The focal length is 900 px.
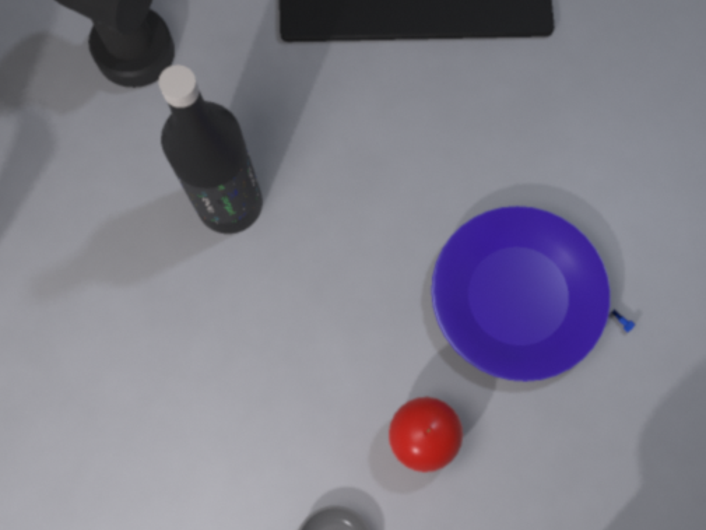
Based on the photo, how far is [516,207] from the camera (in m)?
1.026

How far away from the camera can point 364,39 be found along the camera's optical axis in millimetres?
1104

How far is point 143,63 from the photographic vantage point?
1064 mm

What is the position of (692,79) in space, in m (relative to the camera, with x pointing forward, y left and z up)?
(1.092, -0.418, 0.229)

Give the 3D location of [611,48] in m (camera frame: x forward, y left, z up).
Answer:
(1.104, -0.320, 0.268)

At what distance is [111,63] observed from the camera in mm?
1064

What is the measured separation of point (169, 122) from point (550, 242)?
44.7 centimetres

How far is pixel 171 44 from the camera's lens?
108.2 centimetres

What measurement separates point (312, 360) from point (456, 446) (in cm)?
19.1

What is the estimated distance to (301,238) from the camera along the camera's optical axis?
3.421ft

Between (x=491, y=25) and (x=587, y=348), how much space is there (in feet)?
1.352

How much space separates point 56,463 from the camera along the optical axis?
0.979 m

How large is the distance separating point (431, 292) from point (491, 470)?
20.8 centimetres

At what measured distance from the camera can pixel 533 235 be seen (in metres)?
1.030

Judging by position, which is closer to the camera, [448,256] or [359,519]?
[359,519]
